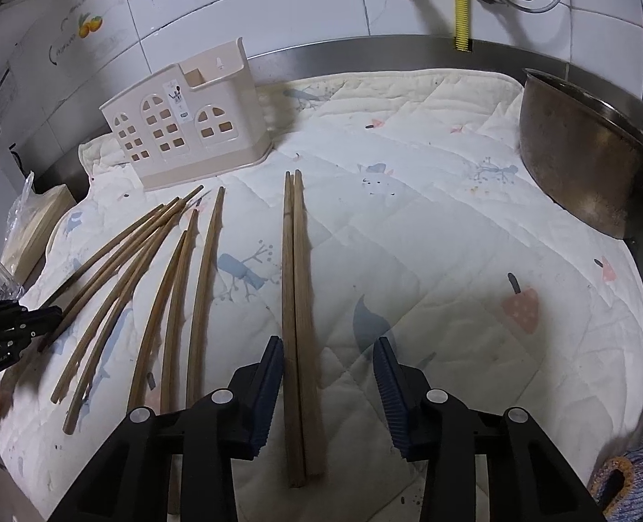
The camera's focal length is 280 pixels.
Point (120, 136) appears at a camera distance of 0.26 meters.
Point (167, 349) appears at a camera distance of 0.14 meters.
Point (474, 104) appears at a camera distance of 0.28 meters.
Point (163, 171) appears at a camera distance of 0.30 meters.
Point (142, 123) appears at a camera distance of 0.24 meters.
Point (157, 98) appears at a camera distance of 0.22 meters.
